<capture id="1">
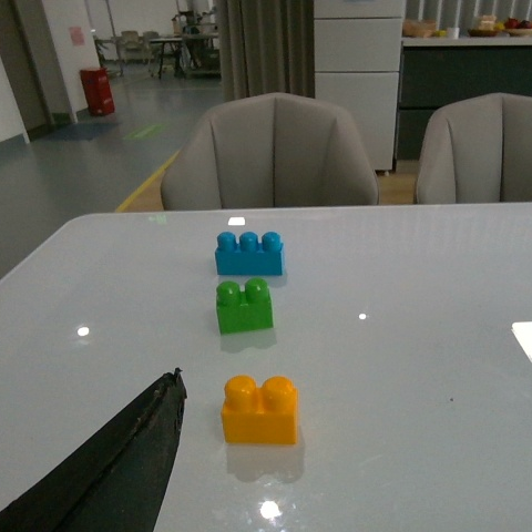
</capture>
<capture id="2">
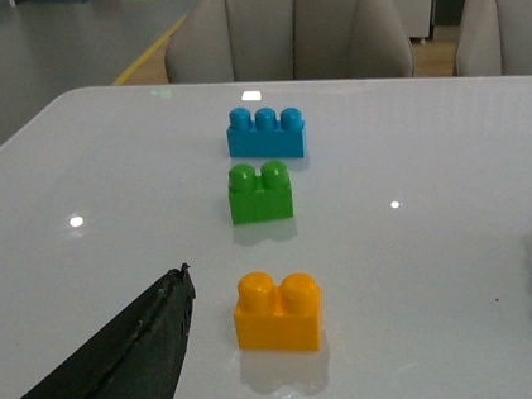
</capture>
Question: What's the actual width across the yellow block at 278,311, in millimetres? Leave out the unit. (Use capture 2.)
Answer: 64

